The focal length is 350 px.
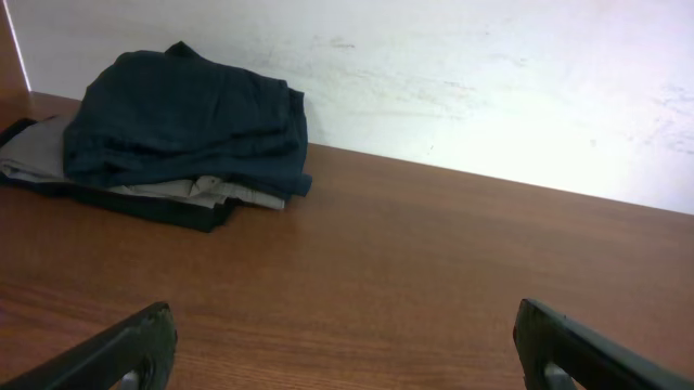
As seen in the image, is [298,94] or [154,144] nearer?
[154,144]

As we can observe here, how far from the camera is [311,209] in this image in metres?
0.453

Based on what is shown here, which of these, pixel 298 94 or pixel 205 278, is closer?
pixel 205 278

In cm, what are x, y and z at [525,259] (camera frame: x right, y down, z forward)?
(22.3, 8.0, 44.3)

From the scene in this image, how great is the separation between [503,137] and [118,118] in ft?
1.862

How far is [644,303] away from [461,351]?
270 mm

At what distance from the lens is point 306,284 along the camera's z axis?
1.120ft

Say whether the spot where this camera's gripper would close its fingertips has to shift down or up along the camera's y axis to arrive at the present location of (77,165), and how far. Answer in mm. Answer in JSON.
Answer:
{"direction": "up", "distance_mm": 63}

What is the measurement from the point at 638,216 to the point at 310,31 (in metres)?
0.644

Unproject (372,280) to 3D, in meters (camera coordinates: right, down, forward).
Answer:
(0.024, 0.087, 0.363)

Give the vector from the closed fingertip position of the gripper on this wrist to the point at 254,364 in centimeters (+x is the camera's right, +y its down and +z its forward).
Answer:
(-7.0, 9.3, 16.7)

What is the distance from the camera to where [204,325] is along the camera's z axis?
0.928ft

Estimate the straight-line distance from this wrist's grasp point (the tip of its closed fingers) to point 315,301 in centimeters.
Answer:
24.0

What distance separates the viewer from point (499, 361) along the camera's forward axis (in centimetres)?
30.5

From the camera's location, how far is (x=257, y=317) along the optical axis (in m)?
0.298

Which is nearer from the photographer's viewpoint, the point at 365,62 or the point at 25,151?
the point at 25,151

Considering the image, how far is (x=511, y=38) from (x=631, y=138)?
0.932 feet

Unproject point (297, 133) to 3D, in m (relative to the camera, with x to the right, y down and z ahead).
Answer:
(-0.070, -0.085, 0.484)

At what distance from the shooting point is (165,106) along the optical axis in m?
0.444

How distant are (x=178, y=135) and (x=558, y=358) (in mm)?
433

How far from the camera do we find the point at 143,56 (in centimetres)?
48.1

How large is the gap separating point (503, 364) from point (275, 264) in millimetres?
228

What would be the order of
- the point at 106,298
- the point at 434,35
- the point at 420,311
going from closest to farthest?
the point at 106,298, the point at 420,311, the point at 434,35

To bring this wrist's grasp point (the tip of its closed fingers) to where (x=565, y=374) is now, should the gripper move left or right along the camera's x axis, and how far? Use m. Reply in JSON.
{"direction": "right", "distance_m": 0.050}

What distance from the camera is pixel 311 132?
622 mm

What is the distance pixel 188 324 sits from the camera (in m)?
0.280

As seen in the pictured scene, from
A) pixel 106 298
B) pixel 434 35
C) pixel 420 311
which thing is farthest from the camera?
pixel 434 35
